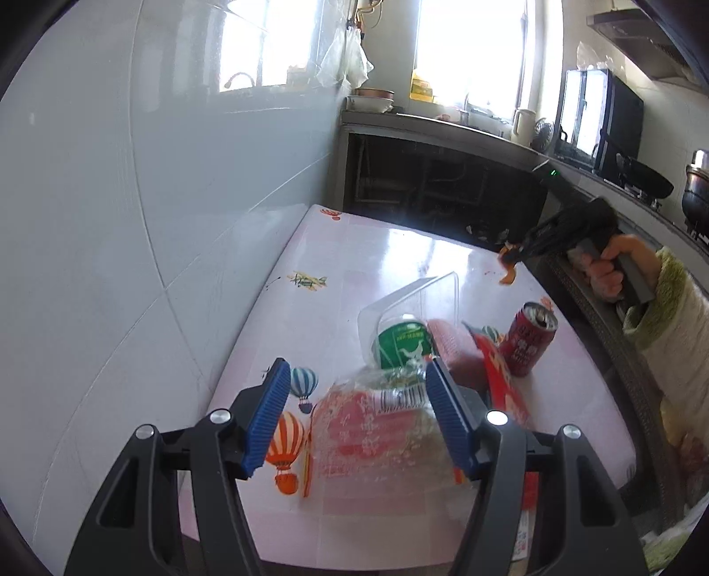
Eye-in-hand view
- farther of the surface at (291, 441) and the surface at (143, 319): the surface at (291, 441)
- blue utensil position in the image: can't see any blue utensil
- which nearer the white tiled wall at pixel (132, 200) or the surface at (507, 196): the white tiled wall at pixel (132, 200)
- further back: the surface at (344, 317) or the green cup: the surface at (344, 317)
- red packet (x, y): (501, 390)
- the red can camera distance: 28.7 centimeters
